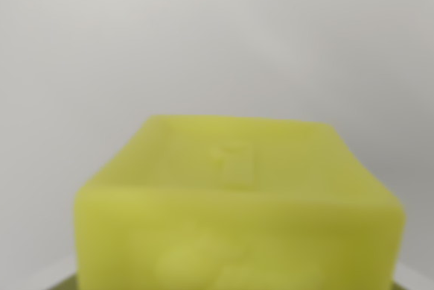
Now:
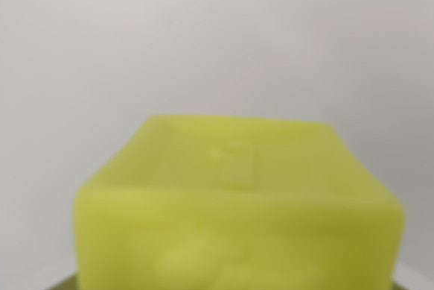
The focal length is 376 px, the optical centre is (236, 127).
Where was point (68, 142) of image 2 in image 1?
[36, 166]
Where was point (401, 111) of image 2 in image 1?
out of view
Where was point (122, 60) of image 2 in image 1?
[99, 68]
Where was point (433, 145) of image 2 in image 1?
out of view
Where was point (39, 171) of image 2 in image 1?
[3, 200]
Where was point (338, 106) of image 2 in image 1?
[360, 124]
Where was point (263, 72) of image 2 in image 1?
[270, 83]
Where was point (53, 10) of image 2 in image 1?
[15, 8]
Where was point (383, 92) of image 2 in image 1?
[415, 106]
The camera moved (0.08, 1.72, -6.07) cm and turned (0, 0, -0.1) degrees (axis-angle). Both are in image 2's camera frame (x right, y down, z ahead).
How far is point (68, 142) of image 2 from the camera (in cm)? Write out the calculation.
Match in image 1: (36, 166)
Lens distortion: small
Corrected for the turn = (36, 166) rotated by (0, 0, 0.1) degrees = (36, 166)
Parallax in x = 36 - 68 = -32 px
Pixels from centre = 36 - 236 = -200 px
Depth = (focal length * move right - pixels from centre * move ahead) / parallax = (376 * 0.08 - (-200) * (-6.07)) / (-32) = (30.08 - 1214) / (-32) = -1183.92 / (-32) = 37.0 cm
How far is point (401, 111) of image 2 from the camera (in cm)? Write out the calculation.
Match in image 1: out of view, so can't triangulate
Estimated depth ~ 36.2 cm
